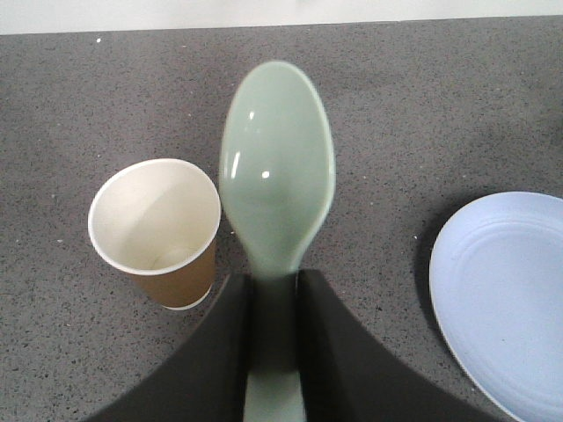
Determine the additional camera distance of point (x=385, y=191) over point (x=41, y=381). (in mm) 105 mm
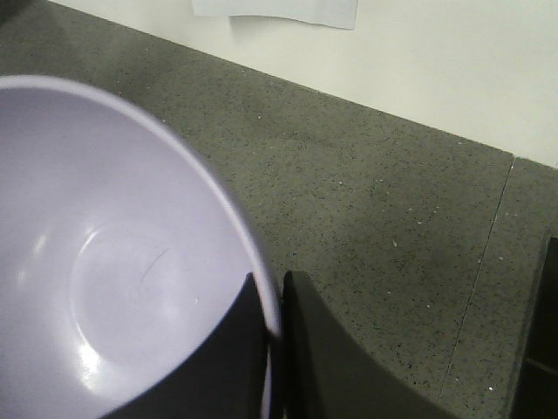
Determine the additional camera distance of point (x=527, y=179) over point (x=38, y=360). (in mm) 372 mm
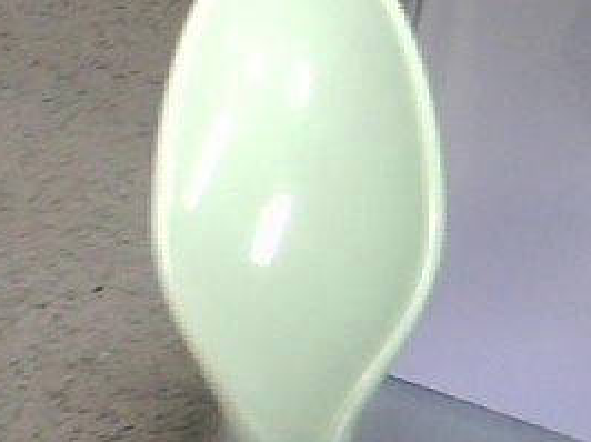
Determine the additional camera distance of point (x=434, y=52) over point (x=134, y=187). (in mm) 316 mm
